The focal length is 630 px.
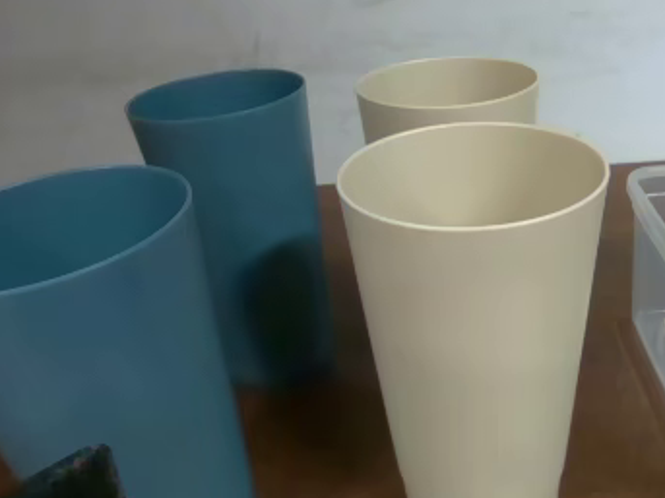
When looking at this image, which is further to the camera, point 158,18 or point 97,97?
point 97,97

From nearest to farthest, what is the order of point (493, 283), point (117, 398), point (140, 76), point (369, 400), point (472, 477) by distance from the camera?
point (493, 283), point (117, 398), point (472, 477), point (369, 400), point (140, 76)

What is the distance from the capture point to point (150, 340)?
19.9 cm

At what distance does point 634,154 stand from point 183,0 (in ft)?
1.452

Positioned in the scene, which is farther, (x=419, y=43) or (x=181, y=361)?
(x=419, y=43)

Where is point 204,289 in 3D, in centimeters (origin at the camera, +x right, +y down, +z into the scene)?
(-4.2, 1.4, 22.2)

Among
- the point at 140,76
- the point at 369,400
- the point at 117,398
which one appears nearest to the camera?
the point at 117,398

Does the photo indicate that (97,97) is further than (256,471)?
Yes

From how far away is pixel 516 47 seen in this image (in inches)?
21.77

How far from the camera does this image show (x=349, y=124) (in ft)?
1.997

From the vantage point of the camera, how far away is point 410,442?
0.238 metres

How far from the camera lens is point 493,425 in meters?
0.212

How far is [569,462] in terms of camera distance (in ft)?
0.969

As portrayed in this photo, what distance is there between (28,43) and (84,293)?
511 millimetres

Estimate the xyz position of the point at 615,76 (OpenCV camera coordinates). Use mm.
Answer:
(263, -161, 553)

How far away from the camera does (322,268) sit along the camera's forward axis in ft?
1.212

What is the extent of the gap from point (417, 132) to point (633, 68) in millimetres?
410

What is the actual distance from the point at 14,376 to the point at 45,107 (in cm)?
50.8

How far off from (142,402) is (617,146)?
53.0cm

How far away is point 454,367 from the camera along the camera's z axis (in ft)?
0.655

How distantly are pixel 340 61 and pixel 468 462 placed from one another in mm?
436

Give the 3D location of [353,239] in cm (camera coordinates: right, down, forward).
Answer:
(0.8, -0.3, 20.2)

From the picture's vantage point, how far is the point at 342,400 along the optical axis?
0.364 meters
